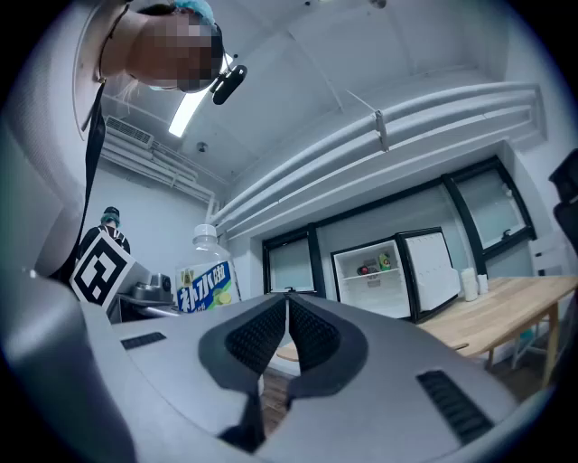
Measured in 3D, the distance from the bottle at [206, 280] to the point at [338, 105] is 2.37 m.
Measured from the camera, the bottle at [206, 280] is 0.11 m away.
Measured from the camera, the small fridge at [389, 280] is 0.74 m away.
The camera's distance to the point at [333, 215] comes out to 1.61 m.
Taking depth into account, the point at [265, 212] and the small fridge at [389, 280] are 1.57 m apart.
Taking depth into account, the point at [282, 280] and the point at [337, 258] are 1.25 m apart.
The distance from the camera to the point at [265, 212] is 1.83 m.
